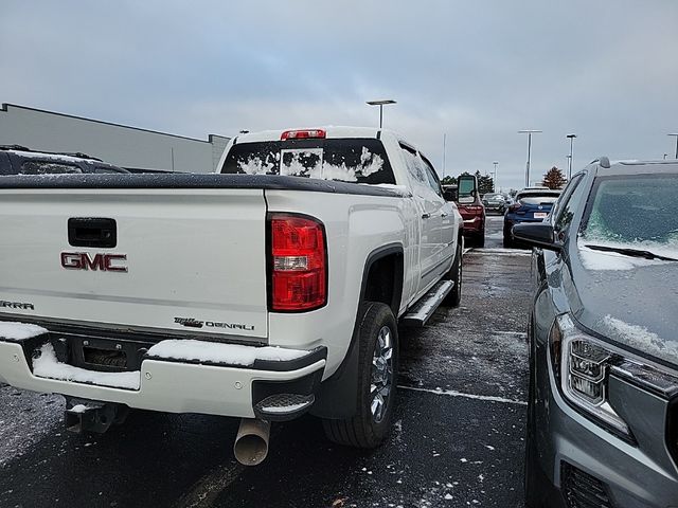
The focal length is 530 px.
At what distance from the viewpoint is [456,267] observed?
6957mm

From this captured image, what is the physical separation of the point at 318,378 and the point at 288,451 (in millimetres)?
1072

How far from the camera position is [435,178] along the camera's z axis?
617 centimetres

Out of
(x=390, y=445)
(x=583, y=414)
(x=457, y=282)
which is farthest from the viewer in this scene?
(x=457, y=282)

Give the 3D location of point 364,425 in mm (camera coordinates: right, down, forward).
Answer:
(142, 942, 2908)

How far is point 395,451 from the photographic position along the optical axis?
317 centimetres

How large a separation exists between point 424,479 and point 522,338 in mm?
3147

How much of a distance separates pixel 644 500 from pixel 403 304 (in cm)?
236

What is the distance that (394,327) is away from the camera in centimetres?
335

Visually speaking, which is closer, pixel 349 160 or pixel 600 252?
pixel 600 252

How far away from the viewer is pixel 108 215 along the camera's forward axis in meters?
2.42

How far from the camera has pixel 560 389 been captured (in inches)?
76.8

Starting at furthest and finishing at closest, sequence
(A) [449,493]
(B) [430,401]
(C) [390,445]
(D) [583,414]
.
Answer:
(B) [430,401] > (C) [390,445] > (A) [449,493] > (D) [583,414]

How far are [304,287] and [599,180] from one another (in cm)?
238

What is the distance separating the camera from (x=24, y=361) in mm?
2502

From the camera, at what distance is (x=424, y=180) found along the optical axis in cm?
527

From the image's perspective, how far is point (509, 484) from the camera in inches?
111

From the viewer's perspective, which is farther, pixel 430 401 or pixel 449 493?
pixel 430 401

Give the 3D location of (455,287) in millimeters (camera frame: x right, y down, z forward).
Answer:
(1525, 439, 6984)

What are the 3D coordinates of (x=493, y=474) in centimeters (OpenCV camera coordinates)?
(84, 121, 291)

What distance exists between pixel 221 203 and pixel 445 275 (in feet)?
16.3

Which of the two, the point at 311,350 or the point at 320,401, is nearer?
the point at 311,350

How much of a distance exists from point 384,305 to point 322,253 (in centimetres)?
101
